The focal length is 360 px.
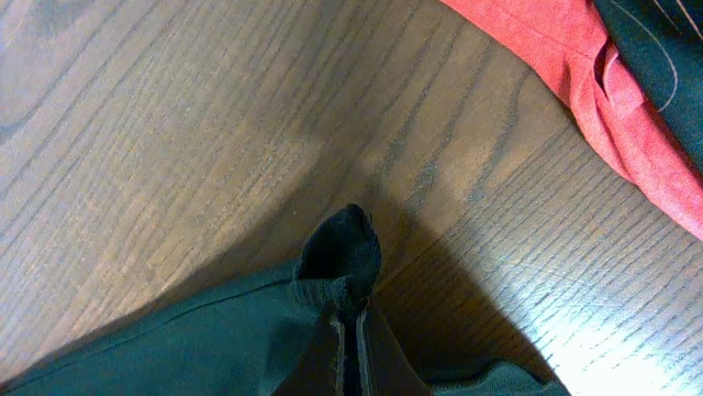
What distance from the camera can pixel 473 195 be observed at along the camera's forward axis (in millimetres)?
168

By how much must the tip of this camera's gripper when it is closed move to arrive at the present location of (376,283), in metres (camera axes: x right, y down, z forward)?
(0.015, 0.010, 0.089)

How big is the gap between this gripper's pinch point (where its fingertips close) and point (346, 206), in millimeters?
95

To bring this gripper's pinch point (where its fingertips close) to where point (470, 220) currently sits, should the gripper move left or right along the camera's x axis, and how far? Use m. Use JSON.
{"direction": "right", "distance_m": 0.058}

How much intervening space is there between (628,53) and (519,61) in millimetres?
40

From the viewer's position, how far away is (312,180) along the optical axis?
18.9 centimetres

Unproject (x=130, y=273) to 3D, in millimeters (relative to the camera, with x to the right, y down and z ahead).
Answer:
(-140, 49, 227)

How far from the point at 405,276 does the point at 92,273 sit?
8.17 inches

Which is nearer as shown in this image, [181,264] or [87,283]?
[181,264]

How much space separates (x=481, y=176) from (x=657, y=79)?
0.071 meters

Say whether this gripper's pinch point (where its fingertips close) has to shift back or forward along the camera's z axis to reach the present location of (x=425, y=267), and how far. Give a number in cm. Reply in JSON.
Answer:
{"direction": "forward", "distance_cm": 8.1}

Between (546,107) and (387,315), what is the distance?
12.4 centimetres

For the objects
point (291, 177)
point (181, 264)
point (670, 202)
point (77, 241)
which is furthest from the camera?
point (77, 241)

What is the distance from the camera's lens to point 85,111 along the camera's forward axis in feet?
0.745

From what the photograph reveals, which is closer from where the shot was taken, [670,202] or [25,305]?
[670,202]

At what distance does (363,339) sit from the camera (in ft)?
0.230

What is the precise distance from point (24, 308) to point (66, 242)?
6.7 cm

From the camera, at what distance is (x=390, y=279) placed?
0.181 m

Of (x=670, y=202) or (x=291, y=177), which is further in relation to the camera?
(x=291, y=177)

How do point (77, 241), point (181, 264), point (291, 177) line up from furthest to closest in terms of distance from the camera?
point (77, 241), point (181, 264), point (291, 177)

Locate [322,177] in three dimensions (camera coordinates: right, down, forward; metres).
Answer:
(-0.013, -0.010, 0.187)

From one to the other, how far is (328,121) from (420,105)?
47 millimetres

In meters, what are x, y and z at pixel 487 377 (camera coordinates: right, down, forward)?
(0.065, 0.085, 0.166)

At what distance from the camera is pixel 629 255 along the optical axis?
0.499 feet

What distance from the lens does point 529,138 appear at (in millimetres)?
159

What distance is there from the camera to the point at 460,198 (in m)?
0.169

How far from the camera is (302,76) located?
0.186 metres
